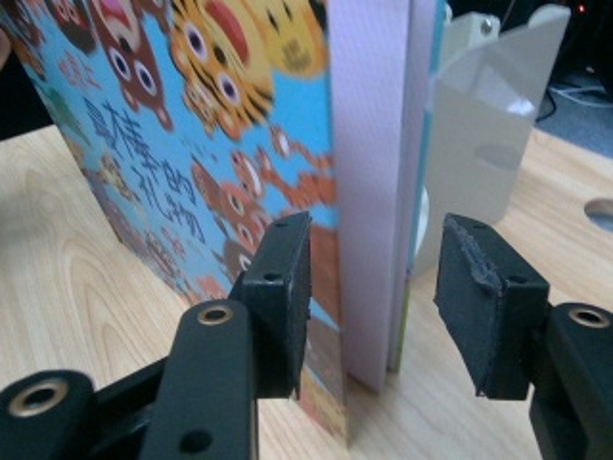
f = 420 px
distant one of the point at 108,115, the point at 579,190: The point at 579,190.
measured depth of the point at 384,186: 5.8 inches.
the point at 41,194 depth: 17.6 inches.
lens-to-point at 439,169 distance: 9.8 inches.
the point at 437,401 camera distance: 9.7 inches.
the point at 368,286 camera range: 7.3 inches.
